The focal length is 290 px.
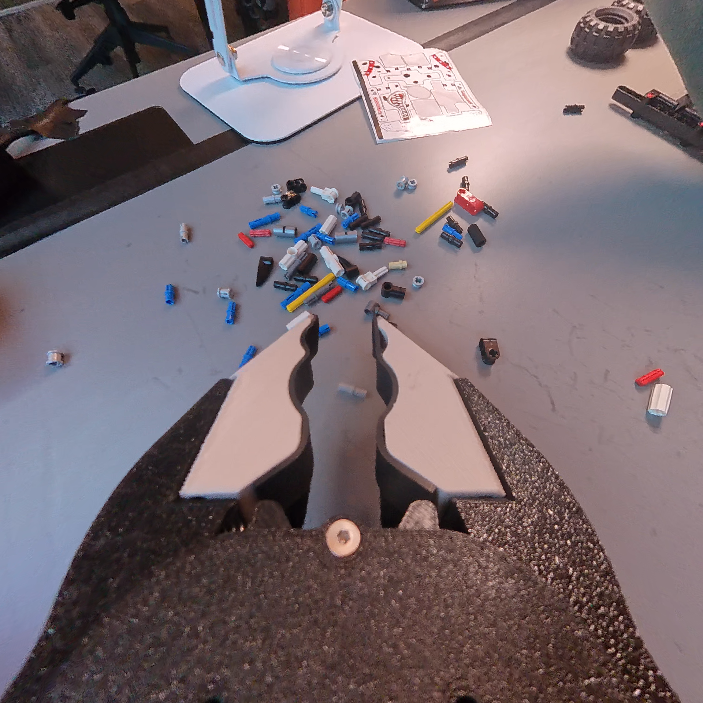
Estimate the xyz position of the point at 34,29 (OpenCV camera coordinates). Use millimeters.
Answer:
(-2046, -2079, 1904)

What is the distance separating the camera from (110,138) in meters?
0.276

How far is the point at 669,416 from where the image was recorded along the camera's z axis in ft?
0.521

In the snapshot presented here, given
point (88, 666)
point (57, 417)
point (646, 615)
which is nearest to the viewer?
point (88, 666)

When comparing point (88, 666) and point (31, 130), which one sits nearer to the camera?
point (88, 666)

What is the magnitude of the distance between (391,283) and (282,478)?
0.159m

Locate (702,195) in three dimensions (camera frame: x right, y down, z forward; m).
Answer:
(0.264, -0.118, 0.222)

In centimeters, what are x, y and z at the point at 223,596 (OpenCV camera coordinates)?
(-2.0, 3.7, 4.5)

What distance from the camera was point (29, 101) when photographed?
157.5 centimetres

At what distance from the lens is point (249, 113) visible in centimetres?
27.9

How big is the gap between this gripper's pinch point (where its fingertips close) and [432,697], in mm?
130

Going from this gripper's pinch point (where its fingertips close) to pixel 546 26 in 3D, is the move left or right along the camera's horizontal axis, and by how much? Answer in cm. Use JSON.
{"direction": "right", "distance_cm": 22.1}

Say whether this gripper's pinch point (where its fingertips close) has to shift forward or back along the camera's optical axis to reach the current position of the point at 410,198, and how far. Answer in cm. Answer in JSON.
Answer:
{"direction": "forward", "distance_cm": 8.0}

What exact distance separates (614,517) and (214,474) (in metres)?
0.181

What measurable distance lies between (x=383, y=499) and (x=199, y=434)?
10.3cm

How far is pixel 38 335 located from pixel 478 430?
0.869ft

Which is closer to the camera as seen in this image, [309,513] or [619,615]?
[619,615]

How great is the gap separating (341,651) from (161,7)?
3.255 metres

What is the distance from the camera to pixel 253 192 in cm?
24.1

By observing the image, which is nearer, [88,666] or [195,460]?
[88,666]

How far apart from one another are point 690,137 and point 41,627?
51.5cm

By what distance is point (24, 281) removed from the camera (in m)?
0.210

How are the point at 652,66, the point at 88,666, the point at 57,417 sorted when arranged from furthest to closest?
the point at 652,66 → the point at 57,417 → the point at 88,666

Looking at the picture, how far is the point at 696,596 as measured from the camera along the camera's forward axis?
5.02 inches

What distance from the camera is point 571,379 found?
0.169 meters

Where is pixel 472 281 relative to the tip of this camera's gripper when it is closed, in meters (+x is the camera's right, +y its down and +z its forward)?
(0.082, -0.033, 0.046)

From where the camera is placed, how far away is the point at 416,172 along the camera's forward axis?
0.244 metres
